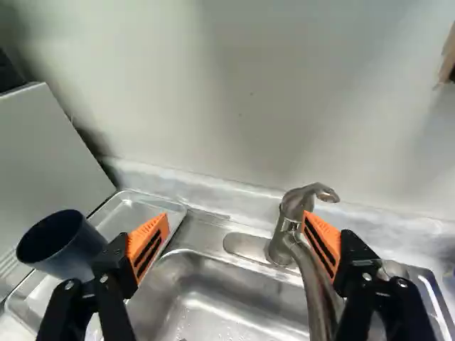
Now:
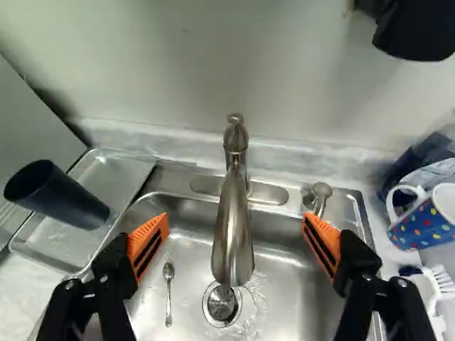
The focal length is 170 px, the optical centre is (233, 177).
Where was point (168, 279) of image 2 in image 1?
out of view
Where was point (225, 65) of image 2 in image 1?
[286, 124]
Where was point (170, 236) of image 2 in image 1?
[187, 302]
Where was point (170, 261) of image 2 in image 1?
[183, 338]
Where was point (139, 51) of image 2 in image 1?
[196, 105]
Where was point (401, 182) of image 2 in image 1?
out of view
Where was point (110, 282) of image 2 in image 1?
on the gripper
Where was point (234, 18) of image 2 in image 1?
[308, 82]
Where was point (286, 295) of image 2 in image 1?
out of view
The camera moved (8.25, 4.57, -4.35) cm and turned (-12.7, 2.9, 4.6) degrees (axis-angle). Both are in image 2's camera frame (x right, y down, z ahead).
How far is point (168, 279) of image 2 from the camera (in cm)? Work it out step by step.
Same point in image 1: out of view, so can't triangulate
Depth by eye: about 51.1 cm
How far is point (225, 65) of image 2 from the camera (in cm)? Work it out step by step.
Same point in image 1: (286, 124)
Lens distortion: small
Corrected for the turn = (286, 124) rotated by (12.7, -2.9, -4.6) degrees = (275, 76)
Disparity in x = 275 - 225 = 50 px
Pixels from centre = 275 - 233 = 42 px
Depth = (focal length * move right - pixels from centre * move ahead) / disparity = (170 * 8.25 - 42 * (-4.35)) / 50 = (1402.5 - (-182.7)) / 50 = 1585.2 / 50 = 31.7 cm
